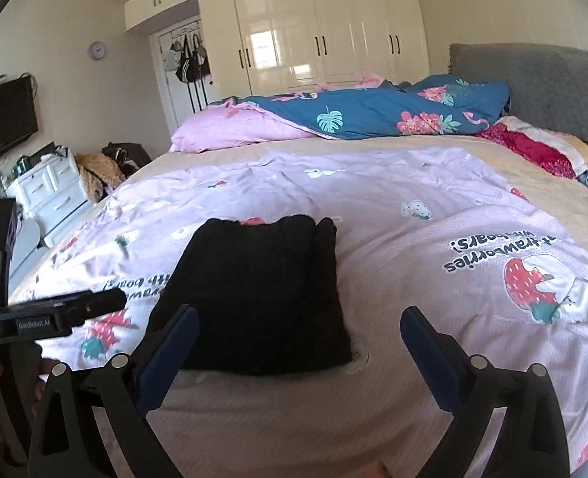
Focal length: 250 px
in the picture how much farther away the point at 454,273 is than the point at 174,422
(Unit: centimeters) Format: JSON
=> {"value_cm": 11.1}
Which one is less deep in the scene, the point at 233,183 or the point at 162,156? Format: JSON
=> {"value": "point at 233,183"}
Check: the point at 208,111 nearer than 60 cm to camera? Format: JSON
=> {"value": false}
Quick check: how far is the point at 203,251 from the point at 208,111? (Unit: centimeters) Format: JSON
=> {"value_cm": 124.9}
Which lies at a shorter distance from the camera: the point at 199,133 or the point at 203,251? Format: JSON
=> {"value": "point at 203,251"}
